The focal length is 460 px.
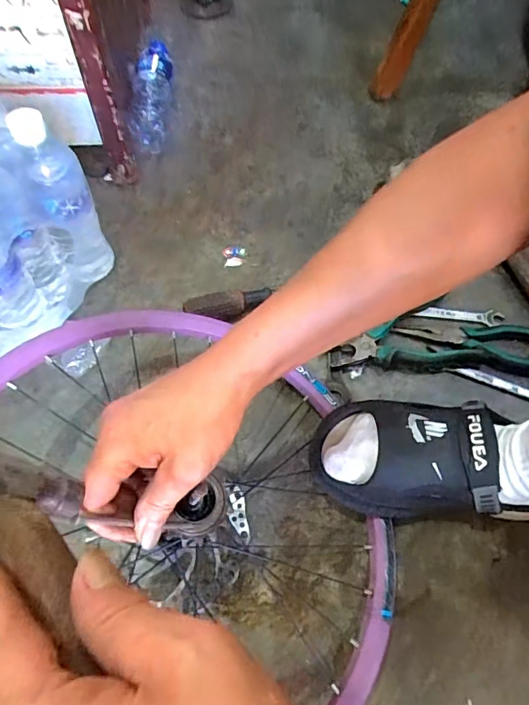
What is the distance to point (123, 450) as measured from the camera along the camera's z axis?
277mm

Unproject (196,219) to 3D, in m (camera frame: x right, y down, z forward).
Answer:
(-0.096, -0.189, 0.658)

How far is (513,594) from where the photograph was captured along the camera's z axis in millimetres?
456

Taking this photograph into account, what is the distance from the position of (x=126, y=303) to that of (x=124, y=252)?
0.273ft

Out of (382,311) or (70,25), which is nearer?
(382,311)

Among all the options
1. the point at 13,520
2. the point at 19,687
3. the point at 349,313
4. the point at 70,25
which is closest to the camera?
the point at 19,687

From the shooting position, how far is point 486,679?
42.3cm

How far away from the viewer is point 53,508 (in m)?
0.264

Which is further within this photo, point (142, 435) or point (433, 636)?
point (433, 636)

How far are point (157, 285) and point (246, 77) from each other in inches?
18.84

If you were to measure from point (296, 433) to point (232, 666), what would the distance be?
1.299 ft

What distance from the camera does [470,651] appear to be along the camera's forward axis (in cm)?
43.2

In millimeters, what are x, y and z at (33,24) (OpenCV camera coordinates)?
(-268, -380, 538)

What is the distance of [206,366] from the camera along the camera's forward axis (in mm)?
305

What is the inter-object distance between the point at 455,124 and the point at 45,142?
0.650m

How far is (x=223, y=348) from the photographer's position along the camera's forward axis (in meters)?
0.310

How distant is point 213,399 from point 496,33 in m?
1.002

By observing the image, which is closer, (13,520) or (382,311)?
(13,520)

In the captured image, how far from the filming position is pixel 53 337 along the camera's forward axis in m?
0.437

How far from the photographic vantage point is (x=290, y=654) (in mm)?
424

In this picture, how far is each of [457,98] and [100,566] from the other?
2.827 ft

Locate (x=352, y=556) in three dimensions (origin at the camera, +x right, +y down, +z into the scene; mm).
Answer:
(89, 205, 468)

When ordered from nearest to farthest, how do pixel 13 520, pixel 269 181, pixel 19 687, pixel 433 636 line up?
1. pixel 19 687
2. pixel 13 520
3. pixel 433 636
4. pixel 269 181
